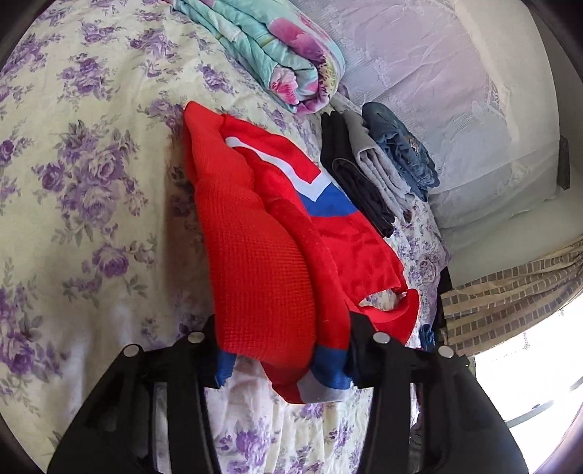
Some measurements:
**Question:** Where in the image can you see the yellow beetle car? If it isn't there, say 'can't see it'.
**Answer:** can't see it

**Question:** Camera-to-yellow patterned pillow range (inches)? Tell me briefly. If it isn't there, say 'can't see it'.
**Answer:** can't see it

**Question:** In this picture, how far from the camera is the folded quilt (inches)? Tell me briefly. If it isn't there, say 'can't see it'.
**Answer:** The scene depth at the folded quilt is 9.6 in.

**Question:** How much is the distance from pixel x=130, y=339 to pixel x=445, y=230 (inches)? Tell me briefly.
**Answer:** Between pixel x=130, y=339 and pixel x=445, y=230, the distance is 48.2 in.

